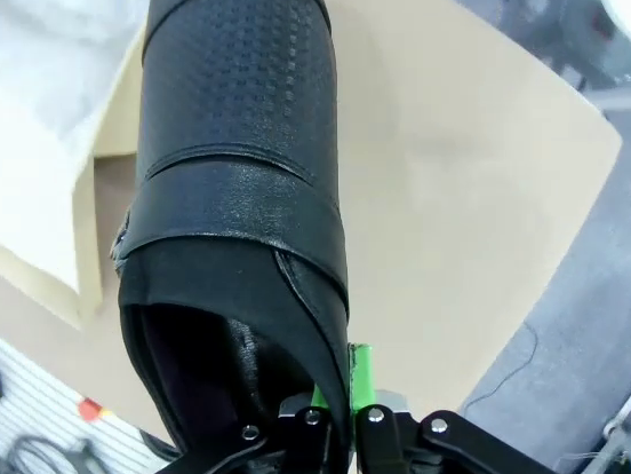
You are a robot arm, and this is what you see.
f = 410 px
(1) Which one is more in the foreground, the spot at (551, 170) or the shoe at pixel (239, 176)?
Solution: shoe at pixel (239, 176)
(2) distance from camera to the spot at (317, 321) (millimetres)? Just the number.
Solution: 99
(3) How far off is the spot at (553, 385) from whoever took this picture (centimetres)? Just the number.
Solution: 140.4
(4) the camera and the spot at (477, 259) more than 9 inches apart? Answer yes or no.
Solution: Yes
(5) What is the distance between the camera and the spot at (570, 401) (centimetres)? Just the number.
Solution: 142.7
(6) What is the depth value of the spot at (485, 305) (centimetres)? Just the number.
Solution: 40.4
